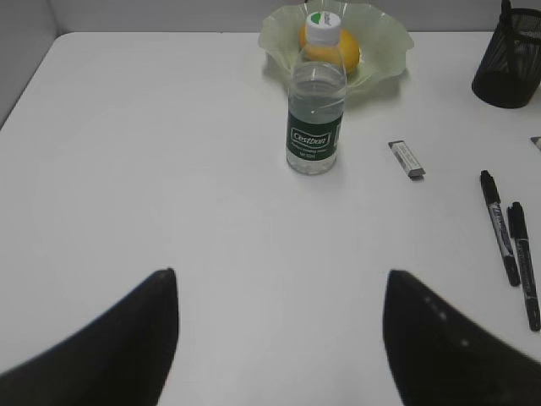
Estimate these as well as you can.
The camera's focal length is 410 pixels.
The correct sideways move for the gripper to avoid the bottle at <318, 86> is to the left.
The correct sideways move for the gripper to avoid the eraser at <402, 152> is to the left.
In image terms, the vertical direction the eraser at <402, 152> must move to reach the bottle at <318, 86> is up.
